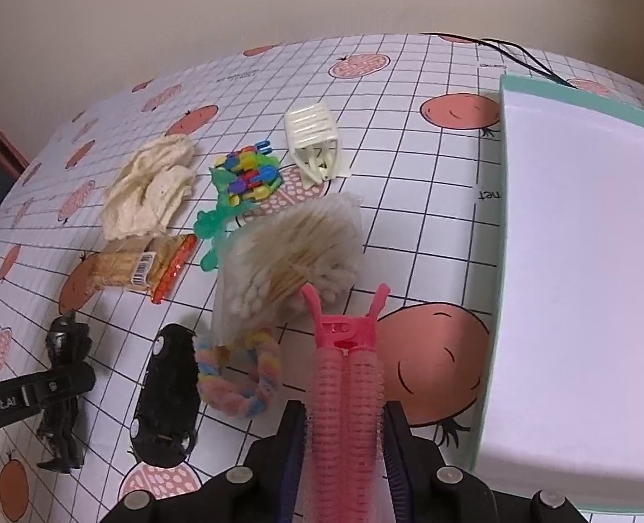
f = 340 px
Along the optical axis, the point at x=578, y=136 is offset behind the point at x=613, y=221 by 47 millimeters.
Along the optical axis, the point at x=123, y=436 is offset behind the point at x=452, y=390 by 28 millimeters.
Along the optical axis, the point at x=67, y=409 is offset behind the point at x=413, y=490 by 90 millimeters.
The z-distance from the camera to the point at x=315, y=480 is 95 millimeters.
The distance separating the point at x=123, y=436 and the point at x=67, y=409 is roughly 42 millimeters.
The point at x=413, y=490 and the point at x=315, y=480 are 41 millimeters apart.
